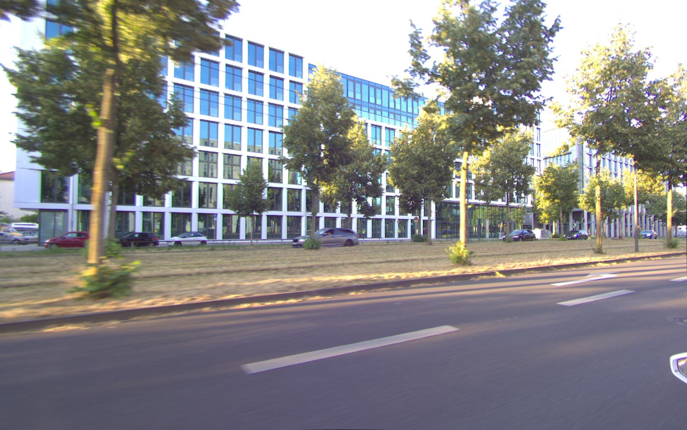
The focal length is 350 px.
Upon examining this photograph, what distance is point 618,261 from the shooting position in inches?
569

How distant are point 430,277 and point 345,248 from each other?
38.9ft

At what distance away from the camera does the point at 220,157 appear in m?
41.0

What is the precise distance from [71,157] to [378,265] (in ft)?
48.7

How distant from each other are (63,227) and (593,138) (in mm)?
42313

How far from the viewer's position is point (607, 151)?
17456 mm

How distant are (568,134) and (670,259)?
684cm

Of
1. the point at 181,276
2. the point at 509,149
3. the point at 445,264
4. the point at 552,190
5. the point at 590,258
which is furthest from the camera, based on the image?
the point at 552,190

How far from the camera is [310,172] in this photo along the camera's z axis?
20330 millimetres

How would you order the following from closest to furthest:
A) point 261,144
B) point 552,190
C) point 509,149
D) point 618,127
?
point 618,127 < point 509,149 < point 552,190 < point 261,144

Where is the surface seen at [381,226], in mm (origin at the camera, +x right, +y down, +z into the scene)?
(5361, 1316, 53830)

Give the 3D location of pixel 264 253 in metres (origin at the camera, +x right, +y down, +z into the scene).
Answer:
(-3.94, 1.66, 17.05)

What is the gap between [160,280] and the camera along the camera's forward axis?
862 centimetres

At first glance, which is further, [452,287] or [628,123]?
[628,123]

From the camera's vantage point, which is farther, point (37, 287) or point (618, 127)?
point (618, 127)

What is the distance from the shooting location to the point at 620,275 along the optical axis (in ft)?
34.1

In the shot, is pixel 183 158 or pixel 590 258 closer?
pixel 590 258

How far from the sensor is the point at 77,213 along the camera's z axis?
111 feet

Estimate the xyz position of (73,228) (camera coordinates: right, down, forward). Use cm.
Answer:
(-2597, 102, 3351)

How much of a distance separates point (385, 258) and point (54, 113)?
13.9 m

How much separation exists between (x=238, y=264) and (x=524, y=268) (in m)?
9.38

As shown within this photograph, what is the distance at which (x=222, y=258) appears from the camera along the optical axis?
14.4 m

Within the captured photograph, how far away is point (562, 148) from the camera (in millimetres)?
19076
